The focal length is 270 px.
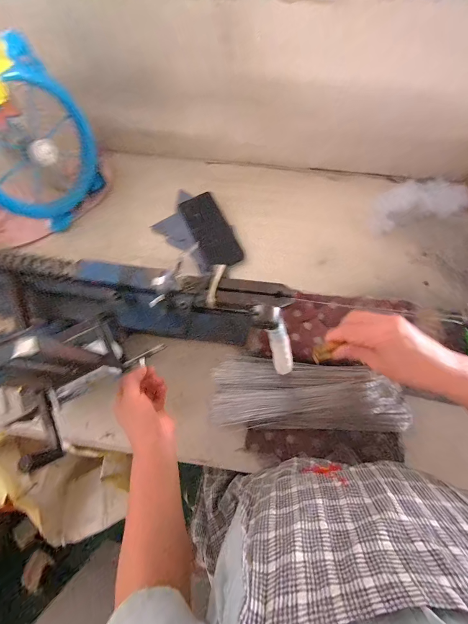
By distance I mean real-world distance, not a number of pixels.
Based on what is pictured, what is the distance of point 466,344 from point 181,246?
0.525 m

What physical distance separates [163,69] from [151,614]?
0.710 metres

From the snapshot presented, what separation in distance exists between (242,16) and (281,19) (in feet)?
0.187

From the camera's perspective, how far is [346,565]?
19.3 centimetres

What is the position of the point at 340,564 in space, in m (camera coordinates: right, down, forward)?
(0.076, 0.181, 0.194)

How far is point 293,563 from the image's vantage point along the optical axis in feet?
0.656

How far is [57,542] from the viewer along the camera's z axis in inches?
19.53

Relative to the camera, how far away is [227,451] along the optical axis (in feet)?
1.446

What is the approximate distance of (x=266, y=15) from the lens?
15.37 inches

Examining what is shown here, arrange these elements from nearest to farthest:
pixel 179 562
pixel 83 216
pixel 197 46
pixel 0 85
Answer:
1. pixel 179 562
2. pixel 0 85
3. pixel 197 46
4. pixel 83 216

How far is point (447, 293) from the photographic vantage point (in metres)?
0.506

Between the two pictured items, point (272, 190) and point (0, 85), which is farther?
point (272, 190)

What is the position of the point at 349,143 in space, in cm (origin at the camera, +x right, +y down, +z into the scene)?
(24.0, -35.0, 56.4)

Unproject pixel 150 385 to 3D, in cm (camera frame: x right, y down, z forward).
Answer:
(-12.2, 10.7, 39.3)

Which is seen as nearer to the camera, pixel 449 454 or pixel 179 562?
pixel 179 562

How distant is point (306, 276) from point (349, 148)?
0.292 meters

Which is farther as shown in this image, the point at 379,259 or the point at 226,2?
the point at 379,259

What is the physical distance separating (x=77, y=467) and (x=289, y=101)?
0.856 meters

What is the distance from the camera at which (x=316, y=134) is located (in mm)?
546

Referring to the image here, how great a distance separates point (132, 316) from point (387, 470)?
16.40 inches

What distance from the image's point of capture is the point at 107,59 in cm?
47.0

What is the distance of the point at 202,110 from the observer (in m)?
0.515

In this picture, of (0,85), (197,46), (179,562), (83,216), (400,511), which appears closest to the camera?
(400,511)
